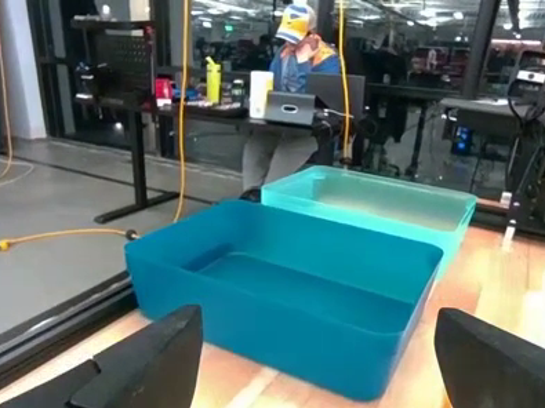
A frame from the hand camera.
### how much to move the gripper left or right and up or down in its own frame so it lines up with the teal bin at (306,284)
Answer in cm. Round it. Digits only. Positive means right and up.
[2, -15]

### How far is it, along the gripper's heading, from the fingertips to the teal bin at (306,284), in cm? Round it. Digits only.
36

